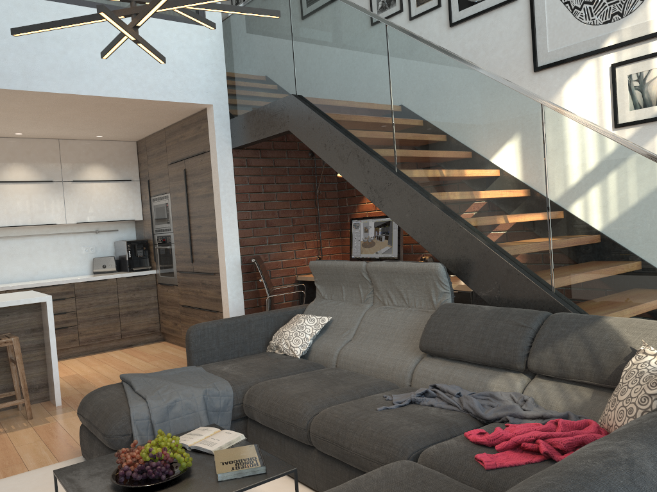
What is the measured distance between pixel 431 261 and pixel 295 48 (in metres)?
2.06

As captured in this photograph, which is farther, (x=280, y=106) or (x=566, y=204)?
(x=280, y=106)

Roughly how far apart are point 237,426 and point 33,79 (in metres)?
3.07

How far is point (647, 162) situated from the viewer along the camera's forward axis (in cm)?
243

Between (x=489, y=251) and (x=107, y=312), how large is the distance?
4.72 m

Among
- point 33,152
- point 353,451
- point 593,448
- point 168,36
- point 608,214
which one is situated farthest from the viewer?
point 33,152

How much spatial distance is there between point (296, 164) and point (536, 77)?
97.2 inches

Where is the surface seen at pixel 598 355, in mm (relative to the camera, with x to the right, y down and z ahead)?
(1075, 438, 2267)

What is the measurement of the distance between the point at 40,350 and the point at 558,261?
12.7ft

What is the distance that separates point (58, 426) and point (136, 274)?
282cm

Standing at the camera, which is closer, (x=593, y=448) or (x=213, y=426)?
(x=593, y=448)

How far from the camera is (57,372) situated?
435 cm

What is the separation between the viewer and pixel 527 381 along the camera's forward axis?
99.7 inches

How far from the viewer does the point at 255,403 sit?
295 cm

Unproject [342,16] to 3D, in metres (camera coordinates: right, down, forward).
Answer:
(0.10, -1.59, 3.94)

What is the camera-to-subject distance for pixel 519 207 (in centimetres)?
294

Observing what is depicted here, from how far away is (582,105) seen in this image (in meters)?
3.82

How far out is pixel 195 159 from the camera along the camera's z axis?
555cm

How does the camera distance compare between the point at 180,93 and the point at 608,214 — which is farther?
the point at 180,93

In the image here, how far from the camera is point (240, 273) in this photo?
5306mm

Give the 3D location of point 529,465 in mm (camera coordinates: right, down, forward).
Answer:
(660, 721, 1867)

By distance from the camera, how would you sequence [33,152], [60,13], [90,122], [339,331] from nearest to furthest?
[339,331] < [60,13] < [90,122] < [33,152]

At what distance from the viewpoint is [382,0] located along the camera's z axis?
522 centimetres
